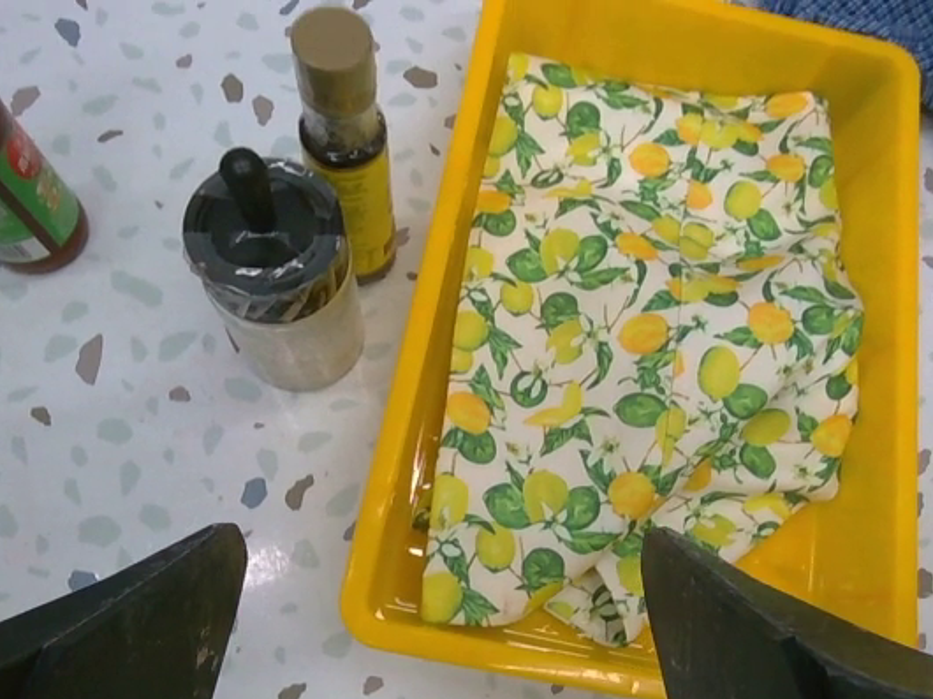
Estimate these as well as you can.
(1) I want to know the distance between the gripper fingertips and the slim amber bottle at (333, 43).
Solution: 7.4 in
